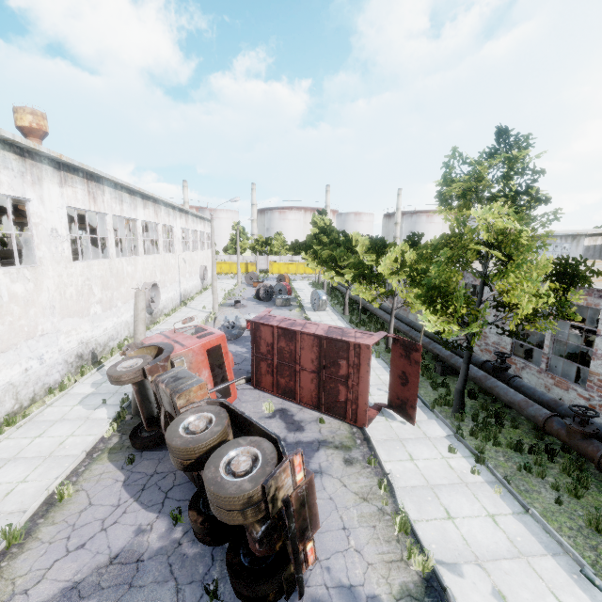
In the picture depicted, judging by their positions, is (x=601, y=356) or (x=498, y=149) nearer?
(x=498, y=149)

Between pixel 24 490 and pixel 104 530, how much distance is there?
116 inches

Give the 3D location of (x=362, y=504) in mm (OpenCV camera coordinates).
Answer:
(1549, 5119, 7566)

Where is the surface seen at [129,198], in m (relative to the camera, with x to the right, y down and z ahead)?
(-11.47, -6.82, 20.11)

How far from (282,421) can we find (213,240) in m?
19.2

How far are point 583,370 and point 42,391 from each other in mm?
22968

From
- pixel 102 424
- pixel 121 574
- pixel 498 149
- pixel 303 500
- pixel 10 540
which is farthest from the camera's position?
pixel 102 424

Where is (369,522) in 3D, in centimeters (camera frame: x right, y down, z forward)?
(160, 521, 708)

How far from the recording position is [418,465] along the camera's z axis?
895cm

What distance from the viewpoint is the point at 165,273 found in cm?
2678

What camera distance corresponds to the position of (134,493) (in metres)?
7.81

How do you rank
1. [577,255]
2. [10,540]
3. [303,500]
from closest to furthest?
[303,500]
[10,540]
[577,255]

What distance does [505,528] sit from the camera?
22.9ft

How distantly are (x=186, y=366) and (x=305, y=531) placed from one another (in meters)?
6.10

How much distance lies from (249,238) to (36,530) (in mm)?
67539

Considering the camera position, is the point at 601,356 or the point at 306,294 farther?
the point at 306,294

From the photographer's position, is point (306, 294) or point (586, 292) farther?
point (306, 294)

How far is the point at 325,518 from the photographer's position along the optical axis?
7160mm

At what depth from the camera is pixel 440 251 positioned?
9945 mm

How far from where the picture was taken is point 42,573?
5.90 meters

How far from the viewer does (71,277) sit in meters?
14.2

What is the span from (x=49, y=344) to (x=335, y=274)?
19633mm

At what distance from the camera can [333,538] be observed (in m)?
6.68
